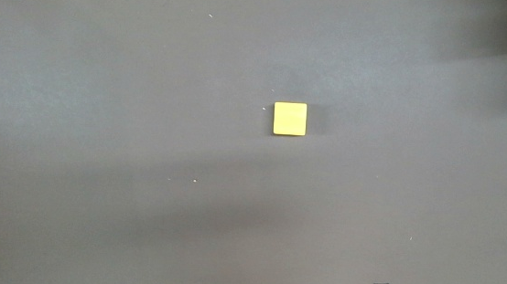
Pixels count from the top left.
the yellow block breadth	50 mm
